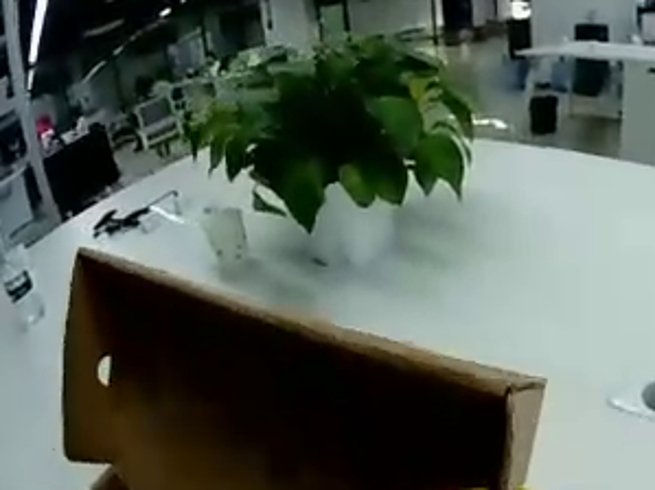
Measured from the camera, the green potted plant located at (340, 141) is 53 centimetres away.
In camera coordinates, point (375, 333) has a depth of 50 centimetres.
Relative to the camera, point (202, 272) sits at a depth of 76 centimetres.
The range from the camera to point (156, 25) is 555 centimetres.
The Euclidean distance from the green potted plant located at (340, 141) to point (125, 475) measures 40 centimetres.
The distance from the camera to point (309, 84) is 49 centimetres.
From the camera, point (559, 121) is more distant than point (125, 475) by 334 centimetres.
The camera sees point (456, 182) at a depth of 54 centimetres.
